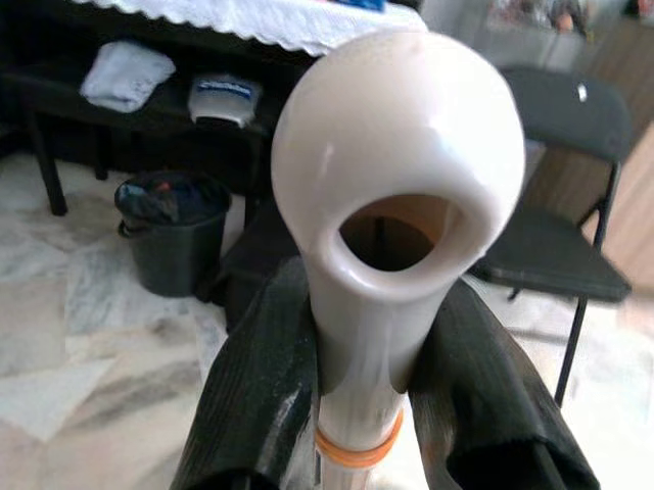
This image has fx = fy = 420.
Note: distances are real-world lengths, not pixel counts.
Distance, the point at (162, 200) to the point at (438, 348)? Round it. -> 41 inches
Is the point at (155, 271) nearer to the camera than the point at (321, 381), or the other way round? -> the point at (321, 381)
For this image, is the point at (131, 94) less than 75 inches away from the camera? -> yes
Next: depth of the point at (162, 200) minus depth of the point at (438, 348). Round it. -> 37 inches
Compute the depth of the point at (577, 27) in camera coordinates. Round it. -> 49 inches
